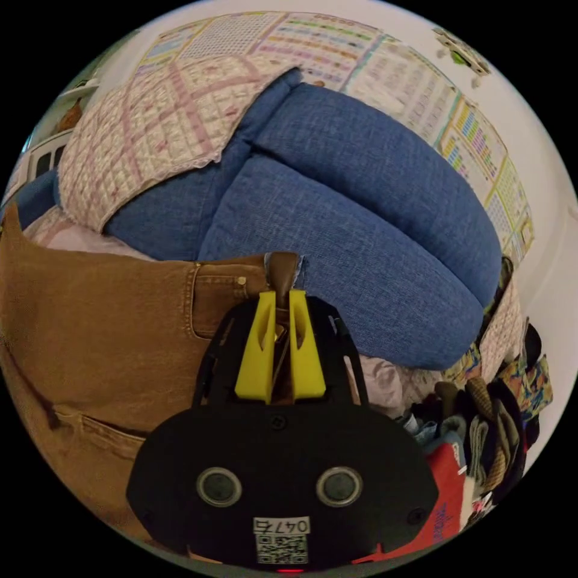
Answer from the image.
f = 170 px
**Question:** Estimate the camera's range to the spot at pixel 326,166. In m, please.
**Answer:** approx. 0.456 m

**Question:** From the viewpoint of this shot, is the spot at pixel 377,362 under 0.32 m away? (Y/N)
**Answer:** N

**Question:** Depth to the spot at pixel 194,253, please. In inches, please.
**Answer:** approx. 23.7 in

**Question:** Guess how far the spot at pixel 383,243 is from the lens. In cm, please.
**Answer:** approx. 51.2 cm

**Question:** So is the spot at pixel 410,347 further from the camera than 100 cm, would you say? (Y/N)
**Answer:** N

